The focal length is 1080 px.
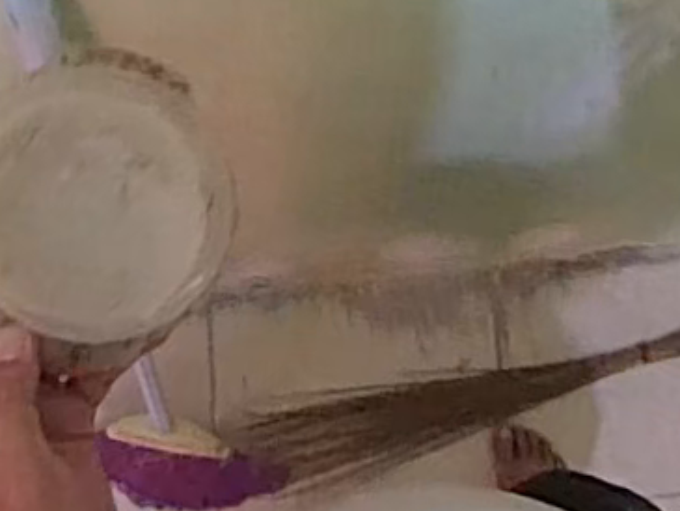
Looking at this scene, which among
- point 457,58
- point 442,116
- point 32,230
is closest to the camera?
point 32,230

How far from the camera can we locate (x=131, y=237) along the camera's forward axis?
535mm

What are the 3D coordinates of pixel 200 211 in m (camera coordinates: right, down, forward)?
(-0.066, -0.021, 0.509)

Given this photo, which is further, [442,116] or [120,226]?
[442,116]

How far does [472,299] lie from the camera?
5.005ft

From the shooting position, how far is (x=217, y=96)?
768 millimetres

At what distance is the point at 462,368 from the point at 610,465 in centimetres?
24.0

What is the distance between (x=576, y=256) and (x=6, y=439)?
1.177 metres

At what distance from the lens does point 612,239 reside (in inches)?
58.83

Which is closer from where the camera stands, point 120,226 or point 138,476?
point 120,226

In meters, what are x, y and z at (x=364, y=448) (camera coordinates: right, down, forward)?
(0.034, 0.268, 1.518)

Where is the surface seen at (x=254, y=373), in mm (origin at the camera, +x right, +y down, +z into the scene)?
(-115, 158, 1457)

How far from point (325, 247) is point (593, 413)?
440 mm

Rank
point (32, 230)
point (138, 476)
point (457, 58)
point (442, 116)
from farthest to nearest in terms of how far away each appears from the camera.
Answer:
point (138, 476)
point (442, 116)
point (457, 58)
point (32, 230)

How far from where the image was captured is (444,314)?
4.990ft

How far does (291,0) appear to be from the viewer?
0.618 metres

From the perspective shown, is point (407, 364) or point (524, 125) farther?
point (407, 364)

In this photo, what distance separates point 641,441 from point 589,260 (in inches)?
10.21

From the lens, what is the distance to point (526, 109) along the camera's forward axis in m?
0.850

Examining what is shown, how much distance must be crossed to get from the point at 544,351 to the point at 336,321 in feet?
0.993

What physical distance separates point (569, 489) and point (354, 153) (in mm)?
430

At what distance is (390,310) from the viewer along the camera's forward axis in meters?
1.511

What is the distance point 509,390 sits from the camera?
1536 mm
